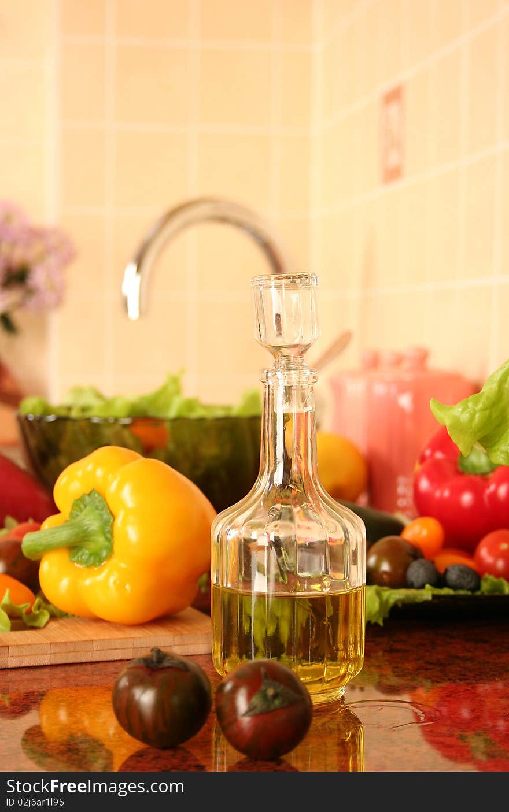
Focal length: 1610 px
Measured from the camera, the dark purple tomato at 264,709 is 72.6 cm away.
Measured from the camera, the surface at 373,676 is 86.1 cm away.
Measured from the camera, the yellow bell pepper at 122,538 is 89.4 cm away.
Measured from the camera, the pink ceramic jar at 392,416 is 134.4 cm away.
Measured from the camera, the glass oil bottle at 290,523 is 81.5 cm away.
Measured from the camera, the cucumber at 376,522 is 108.6 cm away.
